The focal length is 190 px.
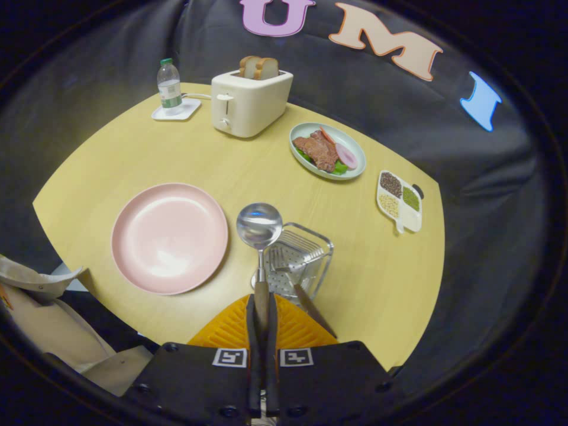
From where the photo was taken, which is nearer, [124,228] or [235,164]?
[124,228]

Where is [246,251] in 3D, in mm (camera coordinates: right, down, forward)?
(-61, 73, 310)

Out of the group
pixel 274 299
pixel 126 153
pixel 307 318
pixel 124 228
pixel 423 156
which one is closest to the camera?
pixel 307 318

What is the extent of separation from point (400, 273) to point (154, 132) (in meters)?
0.722

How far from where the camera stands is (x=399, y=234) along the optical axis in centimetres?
39.5

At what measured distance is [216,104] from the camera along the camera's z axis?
1.122 ft

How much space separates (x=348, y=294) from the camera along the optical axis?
1.008ft

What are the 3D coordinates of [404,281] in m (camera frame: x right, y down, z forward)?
(0.271, 0.168, 0.341)

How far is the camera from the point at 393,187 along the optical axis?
17.16 inches

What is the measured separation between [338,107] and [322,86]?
108mm

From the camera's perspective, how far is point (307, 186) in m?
0.400

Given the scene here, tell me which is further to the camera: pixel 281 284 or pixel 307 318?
pixel 281 284

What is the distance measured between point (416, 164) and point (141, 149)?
2.916 ft

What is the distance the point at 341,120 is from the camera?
0.609 m

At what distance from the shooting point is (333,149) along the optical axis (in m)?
0.427

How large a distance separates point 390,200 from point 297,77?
55.6 centimetres

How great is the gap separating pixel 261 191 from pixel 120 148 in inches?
16.11

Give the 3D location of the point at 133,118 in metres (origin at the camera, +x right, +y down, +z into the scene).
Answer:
(-0.468, -0.361, 0.404)

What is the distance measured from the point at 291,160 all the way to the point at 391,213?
0.266 meters

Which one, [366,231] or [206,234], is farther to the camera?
[366,231]

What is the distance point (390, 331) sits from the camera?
28.2 centimetres

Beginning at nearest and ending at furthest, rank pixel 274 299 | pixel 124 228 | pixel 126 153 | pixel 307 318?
pixel 307 318 → pixel 274 299 → pixel 124 228 → pixel 126 153

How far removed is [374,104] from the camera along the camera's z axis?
1.641ft
